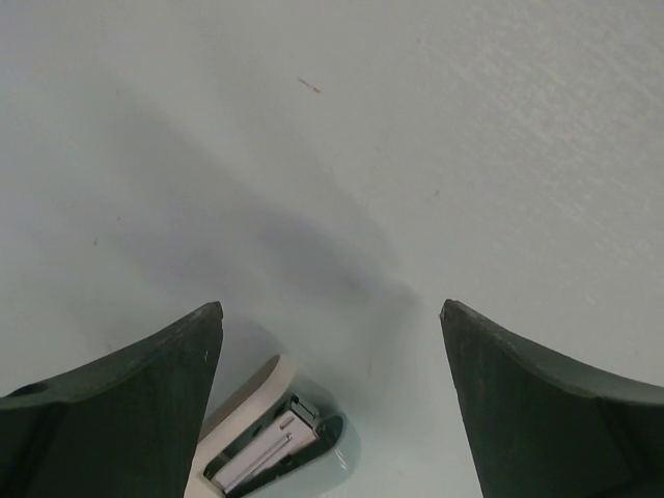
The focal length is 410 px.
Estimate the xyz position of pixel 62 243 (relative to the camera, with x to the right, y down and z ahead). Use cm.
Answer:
(-12.9, -0.4, 19.0)

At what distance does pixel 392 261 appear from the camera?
0.587 feet

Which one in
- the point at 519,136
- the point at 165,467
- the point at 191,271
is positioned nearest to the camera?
the point at 165,467

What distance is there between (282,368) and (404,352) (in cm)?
5.6

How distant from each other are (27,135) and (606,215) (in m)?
0.255

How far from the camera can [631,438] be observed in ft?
0.205

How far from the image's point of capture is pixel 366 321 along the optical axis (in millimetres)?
185

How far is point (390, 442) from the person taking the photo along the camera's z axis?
197 mm

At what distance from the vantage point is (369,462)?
0.657 feet

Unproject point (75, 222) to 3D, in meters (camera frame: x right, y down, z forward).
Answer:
(-0.122, -0.014, 0.188)

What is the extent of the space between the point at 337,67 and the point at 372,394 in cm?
14.6

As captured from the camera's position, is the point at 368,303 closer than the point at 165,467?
No

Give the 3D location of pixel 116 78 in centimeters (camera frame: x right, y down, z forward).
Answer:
(-9.4, -7.5, 17.3)

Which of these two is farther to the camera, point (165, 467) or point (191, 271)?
point (191, 271)

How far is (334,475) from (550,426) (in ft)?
0.397

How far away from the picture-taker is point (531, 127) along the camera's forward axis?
0.535ft

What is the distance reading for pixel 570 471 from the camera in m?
0.077

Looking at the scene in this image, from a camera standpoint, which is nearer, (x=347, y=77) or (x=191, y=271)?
(x=347, y=77)

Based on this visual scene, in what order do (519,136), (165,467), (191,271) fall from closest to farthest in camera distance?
(165,467), (519,136), (191,271)

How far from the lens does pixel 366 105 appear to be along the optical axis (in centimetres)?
16.7

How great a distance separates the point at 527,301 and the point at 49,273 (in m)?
0.224

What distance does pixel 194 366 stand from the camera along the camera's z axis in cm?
12.2

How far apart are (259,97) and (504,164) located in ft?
0.347
